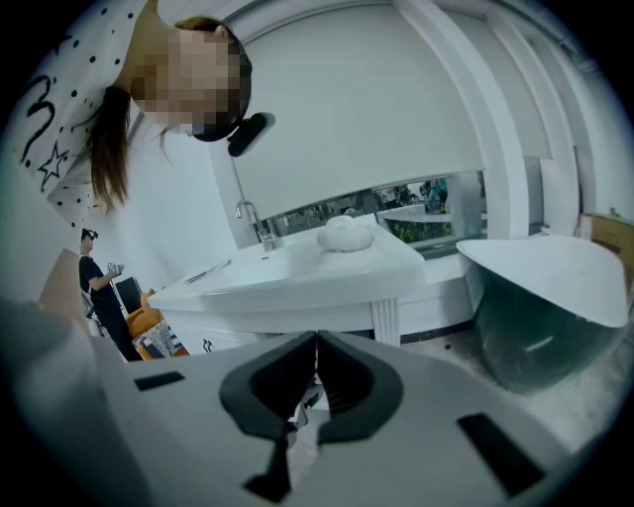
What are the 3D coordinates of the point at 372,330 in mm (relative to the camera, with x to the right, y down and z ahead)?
(95, 138, 253)

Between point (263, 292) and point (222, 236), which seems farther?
point (222, 236)

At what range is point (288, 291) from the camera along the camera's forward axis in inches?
8.64

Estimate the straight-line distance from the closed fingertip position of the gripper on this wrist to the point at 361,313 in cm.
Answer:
16.0

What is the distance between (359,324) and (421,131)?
0.98 metres

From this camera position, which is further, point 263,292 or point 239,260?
point 239,260

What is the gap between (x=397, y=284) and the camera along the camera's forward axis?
186 mm

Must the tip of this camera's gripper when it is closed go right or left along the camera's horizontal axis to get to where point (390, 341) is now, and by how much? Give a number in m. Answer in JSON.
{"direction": "right", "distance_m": 0.141}

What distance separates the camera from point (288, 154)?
0.75 meters

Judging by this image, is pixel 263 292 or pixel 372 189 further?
pixel 372 189

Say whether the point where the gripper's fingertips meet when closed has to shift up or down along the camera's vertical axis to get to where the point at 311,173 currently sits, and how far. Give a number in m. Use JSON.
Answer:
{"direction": "up", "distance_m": 0.511}

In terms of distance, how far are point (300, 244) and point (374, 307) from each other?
0.48 m

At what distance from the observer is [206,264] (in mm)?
921

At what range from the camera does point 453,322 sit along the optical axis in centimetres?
70.5

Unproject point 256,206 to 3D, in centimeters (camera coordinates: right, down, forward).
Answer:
(-42.2, -31.8, 89.3)

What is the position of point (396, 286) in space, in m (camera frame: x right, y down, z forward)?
(0.101, 0.041, 0.187)

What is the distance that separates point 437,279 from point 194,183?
1.54m

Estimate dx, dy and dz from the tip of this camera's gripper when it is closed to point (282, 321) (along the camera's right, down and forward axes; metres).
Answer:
(-0.070, 0.078, 0.173)

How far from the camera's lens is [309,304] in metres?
0.22

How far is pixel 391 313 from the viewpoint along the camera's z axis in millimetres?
231

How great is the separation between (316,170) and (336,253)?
1.974 ft

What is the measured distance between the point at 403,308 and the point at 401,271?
2.329 feet

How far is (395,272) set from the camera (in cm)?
18.3

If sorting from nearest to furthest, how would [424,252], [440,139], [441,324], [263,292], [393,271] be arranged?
[393,271] → [263,292] → [440,139] → [441,324] → [424,252]

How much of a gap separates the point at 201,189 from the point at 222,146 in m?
0.32

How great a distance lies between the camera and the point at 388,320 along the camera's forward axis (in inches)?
9.30

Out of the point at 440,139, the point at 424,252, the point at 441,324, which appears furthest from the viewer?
the point at 424,252
